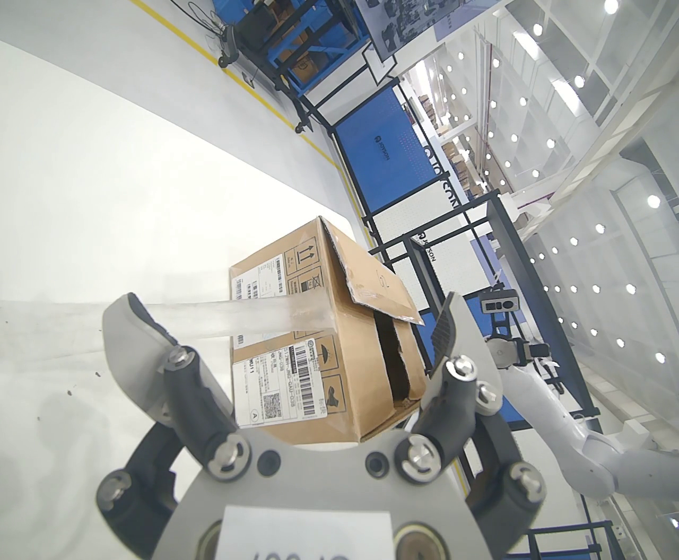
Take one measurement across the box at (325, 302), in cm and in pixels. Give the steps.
True size ≈ 22.0 cm
Edges: (322, 218), (331, 442)
Size in pixels = √((331 − 322)² + (442 − 218)²) = 224 px
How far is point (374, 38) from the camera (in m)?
2.090
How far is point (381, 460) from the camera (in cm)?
5.8
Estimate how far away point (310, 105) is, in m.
3.178
